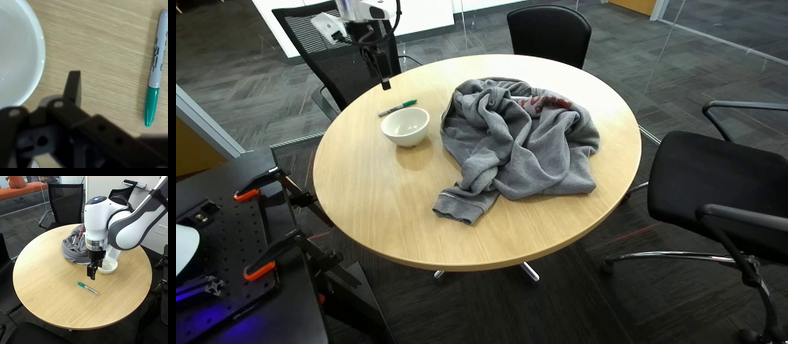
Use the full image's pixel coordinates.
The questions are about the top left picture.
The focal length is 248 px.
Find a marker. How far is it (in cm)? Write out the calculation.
Pixel: (157, 54)
Edges: (147, 127), (165, 10)
Span in the image = √((165 - 147)² + (127 - 10)²) = 118 px
Real span ≈ 13.3 cm
Depth = focal length × real span / span in the image = 248 × 13.3 / 118 = 28.0 cm
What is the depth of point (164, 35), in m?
0.26
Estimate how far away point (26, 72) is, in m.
0.23
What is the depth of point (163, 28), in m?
0.26
